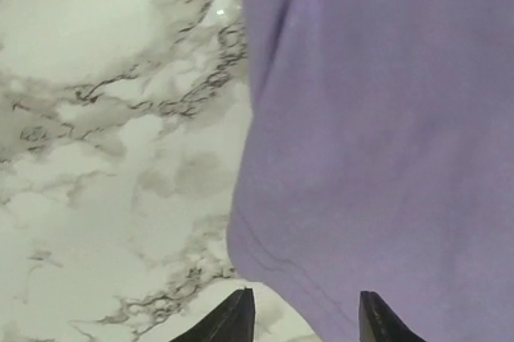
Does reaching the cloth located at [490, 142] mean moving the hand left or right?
The cloth located at [490, 142]? right.
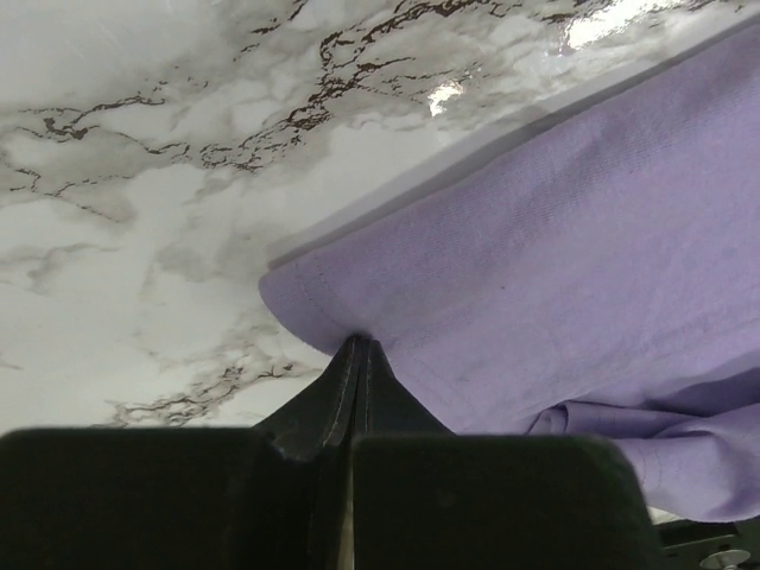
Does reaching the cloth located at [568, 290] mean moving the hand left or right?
The cloth located at [568, 290]? right.
